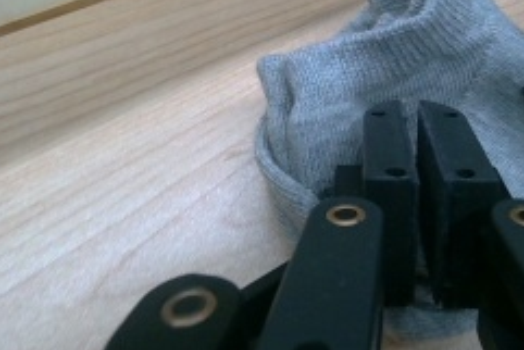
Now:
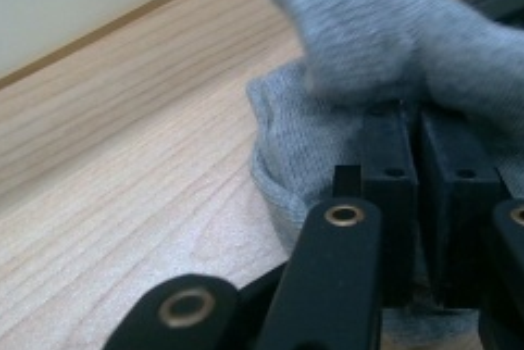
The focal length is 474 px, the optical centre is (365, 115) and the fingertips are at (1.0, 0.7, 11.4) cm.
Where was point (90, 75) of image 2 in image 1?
[121, 26]
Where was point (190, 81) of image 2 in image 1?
[226, 46]
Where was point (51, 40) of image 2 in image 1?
out of view
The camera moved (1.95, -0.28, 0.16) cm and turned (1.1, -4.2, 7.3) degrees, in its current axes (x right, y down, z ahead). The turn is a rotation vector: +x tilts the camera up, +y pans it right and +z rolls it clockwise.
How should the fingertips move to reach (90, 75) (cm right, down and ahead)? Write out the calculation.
Same point in image 1: (121, 26)
Lens distortion: small
Without the rotation = (121, 26) rotated by (-1.1, 4.2, -7.3) degrees = (156, 67)
Disparity in x = 156 - 90 = 66 px
Pixels from centre = 156 - 365 = -209 px
Depth = (focal length * move right - pixels from centre * move ahead) / disparity = (474 * 1.95 - (-209) * 0.16) / 66 = (924.3 - (-33.44)) / 66 = 957.74 / 66 = 14.5 cm
Right of the camera = (x - centre x) * depth / focal length = (90 - 365) * 14.5 / 474 = -8.4 cm
Down from the camera = (y - centre y) * depth / focal length = (75 - 115) * 14.5 / 474 = -1.2 cm
From the fingertips = (right, down, depth) - fingertips = (-8.4, -1.2, 14.5) - (1.0, 0.7, 11.4) = (-9.4, -1.9, 3.1) cm
Between the fingers? no
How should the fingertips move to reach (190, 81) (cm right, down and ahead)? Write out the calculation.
Same point in image 1: (226, 46)
Lens distortion: small
Without the rotation = (226, 46) rotated by (-1.1, 4.2, -7.3) degrees = (256, 72)
Disparity in x = 256 - 190 = 66 px
Pixels from centre = 256 - 365 = -109 px
Depth = (focal length * move right - pixels from centre * move ahead) / disparity = (474 * 1.95 - (-109) * 0.16) / 66 = (924.3 - (-17.44)) / 66 = 941.74 / 66 = 14.3 cm
Right of the camera = (x - centre x) * depth / focal length = (190 - 365) * 14.3 / 474 = -5.3 cm
Down from the camera = (y - centre y) * depth / focal length = (81 - 115) * 14.3 / 474 = -1.0 cm
From the fingertips = (right, down, depth) - fingertips = (-5.3, -1.0, 14.3) - (1.0, 0.7, 11.4) = (-6.3, -1.7, 2.9) cm
Between the fingers? no
